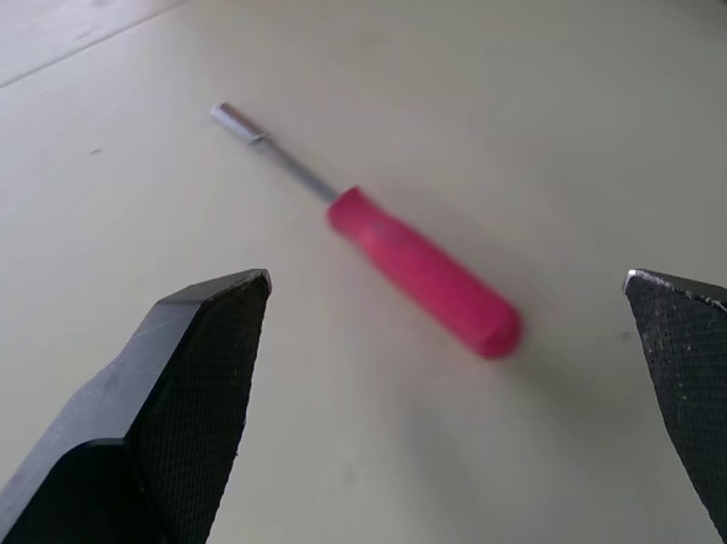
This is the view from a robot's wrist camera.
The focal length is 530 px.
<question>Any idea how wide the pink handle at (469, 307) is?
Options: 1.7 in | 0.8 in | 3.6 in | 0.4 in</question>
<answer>0.8 in</answer>
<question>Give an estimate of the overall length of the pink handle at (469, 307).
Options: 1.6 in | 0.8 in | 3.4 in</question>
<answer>3.4 in</answer>
